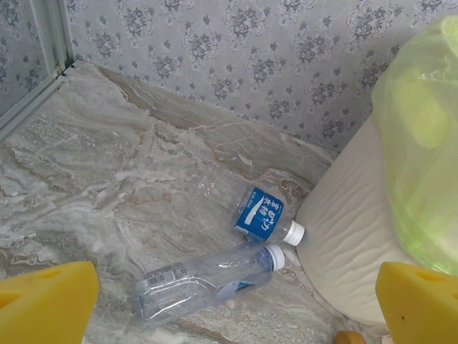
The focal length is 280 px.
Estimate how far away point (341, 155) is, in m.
0.350
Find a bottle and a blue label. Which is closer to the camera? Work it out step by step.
Bottle: at (179, 289), depth ≈ 29.0 cm
Blue label: at (260, 216), depth ≈ 36.1 cm
Comparison: 29.0 < 36.1
Closer to the camera: bottle
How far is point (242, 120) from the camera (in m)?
0.550
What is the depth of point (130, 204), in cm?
38.2
